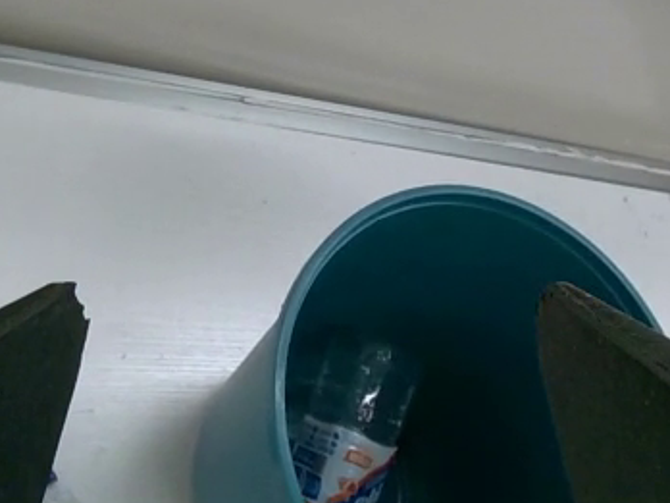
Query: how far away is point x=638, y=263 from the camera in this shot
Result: around 84.0 centimeters
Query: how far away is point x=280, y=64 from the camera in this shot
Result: around 72.4 centimeters
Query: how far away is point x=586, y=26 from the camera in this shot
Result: around 70.3 centimeters
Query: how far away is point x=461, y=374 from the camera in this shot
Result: around 55.2 centimeters
